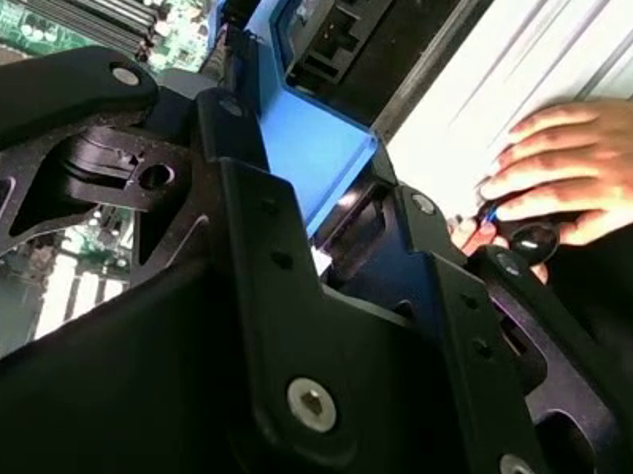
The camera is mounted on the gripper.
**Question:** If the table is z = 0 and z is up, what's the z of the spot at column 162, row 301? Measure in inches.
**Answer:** ~13.6 in

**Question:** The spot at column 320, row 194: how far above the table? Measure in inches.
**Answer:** ~11.5 in

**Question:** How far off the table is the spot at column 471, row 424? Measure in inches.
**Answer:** ~14.2 in

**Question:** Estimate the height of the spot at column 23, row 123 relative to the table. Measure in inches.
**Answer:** ~12.8 in

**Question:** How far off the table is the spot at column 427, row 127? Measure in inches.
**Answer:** ~0.0 in

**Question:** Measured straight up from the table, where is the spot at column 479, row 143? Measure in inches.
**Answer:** ~0.0 in

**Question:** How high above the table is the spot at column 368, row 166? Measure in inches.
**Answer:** ~11.5 in

